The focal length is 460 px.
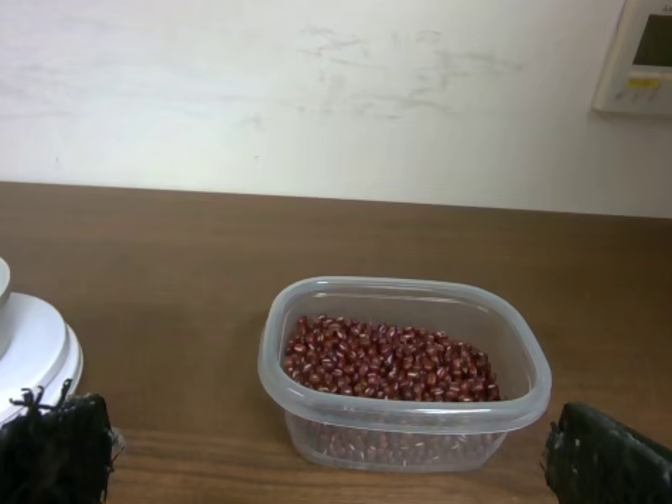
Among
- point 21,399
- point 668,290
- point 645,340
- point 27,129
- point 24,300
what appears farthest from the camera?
point 27,129

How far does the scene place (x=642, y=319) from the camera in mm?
429

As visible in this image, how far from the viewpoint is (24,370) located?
27.4 cm

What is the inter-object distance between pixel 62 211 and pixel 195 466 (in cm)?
40.5

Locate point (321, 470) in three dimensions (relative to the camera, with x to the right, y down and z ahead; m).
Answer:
(-0.008, 0.130, 0.271)

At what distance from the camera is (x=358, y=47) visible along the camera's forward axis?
535mm

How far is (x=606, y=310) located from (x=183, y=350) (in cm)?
38.6

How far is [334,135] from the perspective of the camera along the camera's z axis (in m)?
0.586

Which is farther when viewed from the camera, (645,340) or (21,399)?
(645,340)

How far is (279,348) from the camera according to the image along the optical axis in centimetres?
26.0

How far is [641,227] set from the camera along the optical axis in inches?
24.05

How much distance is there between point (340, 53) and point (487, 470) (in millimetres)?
458

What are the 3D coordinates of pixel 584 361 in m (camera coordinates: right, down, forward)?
(0.203, 0.089, 0.371)

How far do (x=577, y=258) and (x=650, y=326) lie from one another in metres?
0.123

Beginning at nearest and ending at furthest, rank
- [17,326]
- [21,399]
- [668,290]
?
1. [21,399]
2. [17,326]
3. [668,290]

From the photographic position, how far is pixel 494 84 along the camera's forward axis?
0.556 meters

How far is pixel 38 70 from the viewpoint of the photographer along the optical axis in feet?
1.785

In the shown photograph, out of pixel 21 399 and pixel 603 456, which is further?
pixel 21 399

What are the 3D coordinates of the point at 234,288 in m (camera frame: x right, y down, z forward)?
(-0.095, 0.034, 0.430)

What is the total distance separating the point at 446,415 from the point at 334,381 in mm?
70

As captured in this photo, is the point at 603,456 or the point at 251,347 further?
the point at 251,347

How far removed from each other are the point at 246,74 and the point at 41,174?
1.020 feet

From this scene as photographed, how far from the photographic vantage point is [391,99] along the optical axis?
56.4 cm
